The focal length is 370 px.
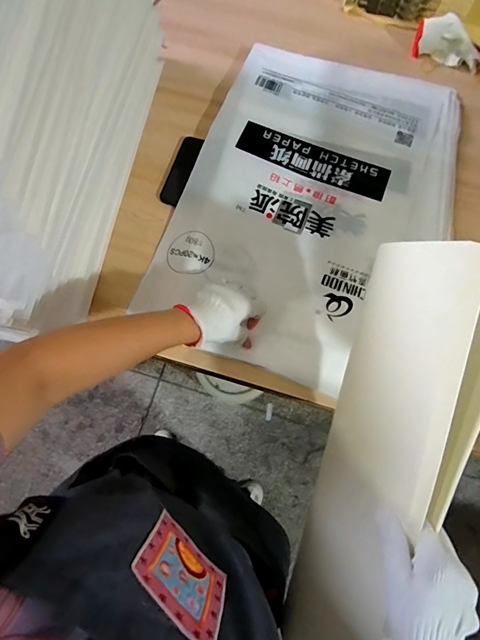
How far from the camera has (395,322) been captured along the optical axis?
1.311 ft

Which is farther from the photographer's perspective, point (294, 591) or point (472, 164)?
point (472, 164)

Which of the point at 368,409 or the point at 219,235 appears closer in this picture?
the point at 368,409

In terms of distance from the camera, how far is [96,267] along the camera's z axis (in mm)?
601

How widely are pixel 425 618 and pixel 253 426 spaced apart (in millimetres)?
1030

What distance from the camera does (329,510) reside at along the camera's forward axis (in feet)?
1.473

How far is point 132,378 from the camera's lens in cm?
134.8

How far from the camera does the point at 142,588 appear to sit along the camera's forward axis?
0.826ft

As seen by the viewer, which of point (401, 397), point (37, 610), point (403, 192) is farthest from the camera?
point (403, 192)

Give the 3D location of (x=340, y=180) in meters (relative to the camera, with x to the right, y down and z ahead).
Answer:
(0.185, -0.256, 0.678)

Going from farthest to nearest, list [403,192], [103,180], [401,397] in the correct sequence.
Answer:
[403,192] > [103,180] > [401,397]

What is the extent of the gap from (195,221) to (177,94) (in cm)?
29.9

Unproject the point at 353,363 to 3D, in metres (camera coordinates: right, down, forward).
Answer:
(0.138, 0.053, 0.452)

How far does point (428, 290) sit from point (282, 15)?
77.6 centimetres

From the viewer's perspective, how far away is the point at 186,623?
0.256 meters

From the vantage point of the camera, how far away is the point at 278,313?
59.5cm

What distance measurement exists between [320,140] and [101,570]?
2.370ft

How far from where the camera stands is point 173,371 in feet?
4.496

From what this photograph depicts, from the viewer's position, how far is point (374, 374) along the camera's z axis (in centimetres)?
41.8

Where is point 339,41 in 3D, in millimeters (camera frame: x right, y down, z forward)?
(218, -612, 810)

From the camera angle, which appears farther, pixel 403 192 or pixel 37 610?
pixel 403 192

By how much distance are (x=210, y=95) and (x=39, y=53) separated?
45.1cm

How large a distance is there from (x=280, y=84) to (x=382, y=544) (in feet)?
2.527
